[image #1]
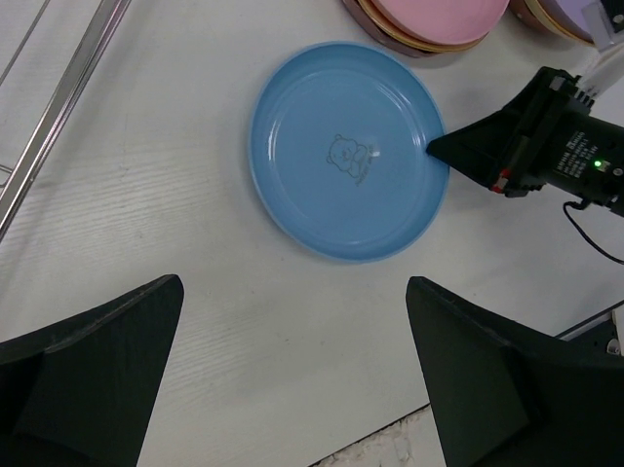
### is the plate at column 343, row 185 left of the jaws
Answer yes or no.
no

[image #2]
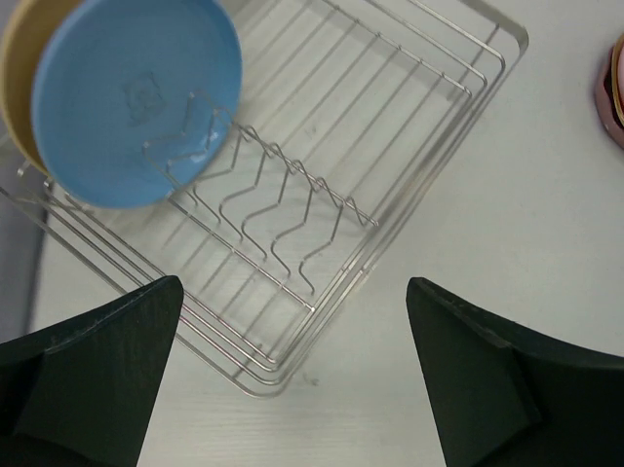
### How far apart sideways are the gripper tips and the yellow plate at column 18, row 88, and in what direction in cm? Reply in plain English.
It comes to 18.3 cm to the left.

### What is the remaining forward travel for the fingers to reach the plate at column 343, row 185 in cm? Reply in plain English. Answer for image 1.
About 18.5 cm, forward only.

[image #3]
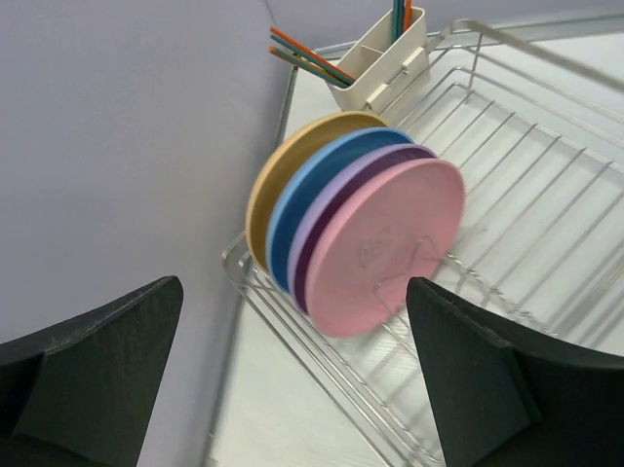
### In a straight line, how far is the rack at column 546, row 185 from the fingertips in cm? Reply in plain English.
approx 41.5 cm

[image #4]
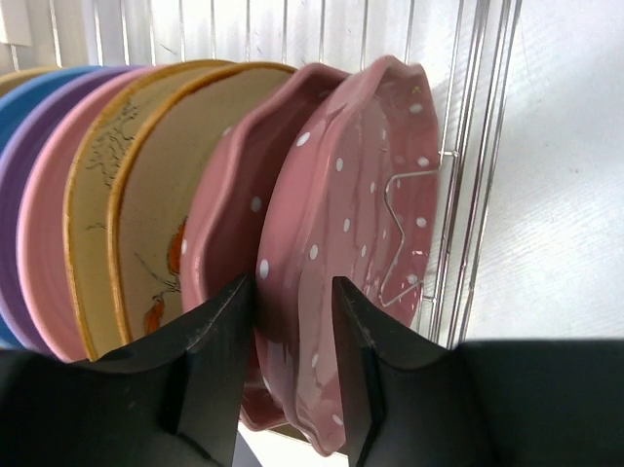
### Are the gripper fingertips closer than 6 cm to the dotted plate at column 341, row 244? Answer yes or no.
yes

